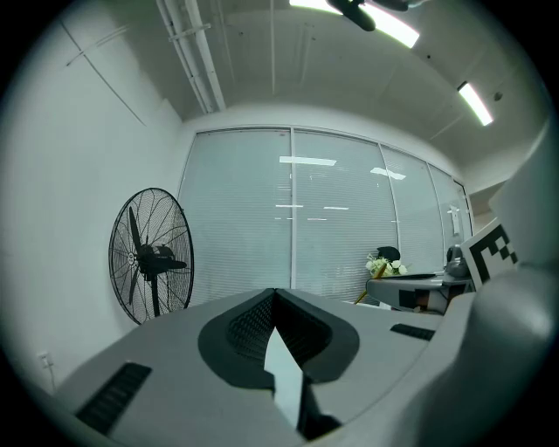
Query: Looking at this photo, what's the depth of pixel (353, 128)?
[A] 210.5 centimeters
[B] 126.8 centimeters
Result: B
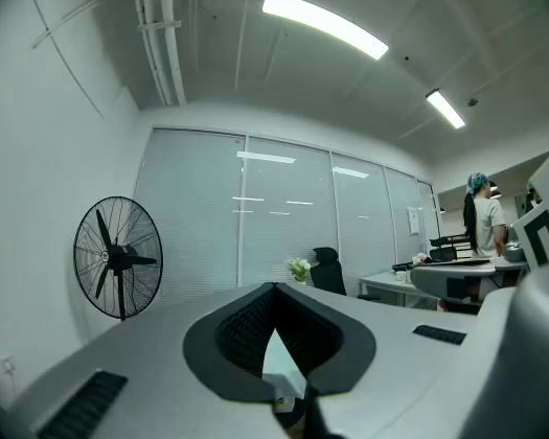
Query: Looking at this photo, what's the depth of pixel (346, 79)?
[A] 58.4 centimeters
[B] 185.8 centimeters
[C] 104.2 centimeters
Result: B
